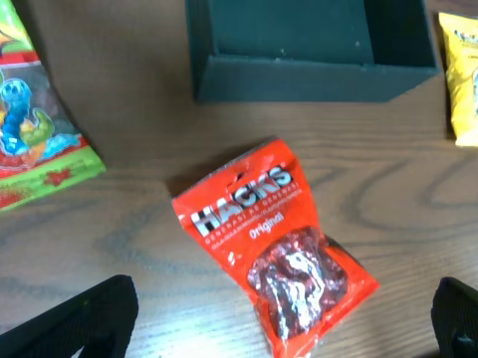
Question: How far does the TCP still need to travel forward to reach the level of the Haribo packet @ <28, 155> in millimetres? Return JSON.
Answer: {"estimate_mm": 121}

Question: how much do we shift the wrist sideways to center the fingers on the Haribo packet @ <28, 155>
[millimetres] Return JSON. Use signs: + is right.
Answer: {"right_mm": -163}

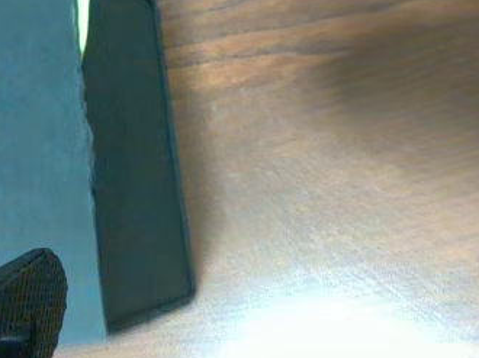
Question: How far does the TCP still need to travel forward to reach the level of the box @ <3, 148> in millimetres? Return JSON.
Answer: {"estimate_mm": 107}

Question: how much do we shift the wrist sideways to center the fingers on the box
[millimetres] Return JSON. Count right as positive.
Answer: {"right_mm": -127}

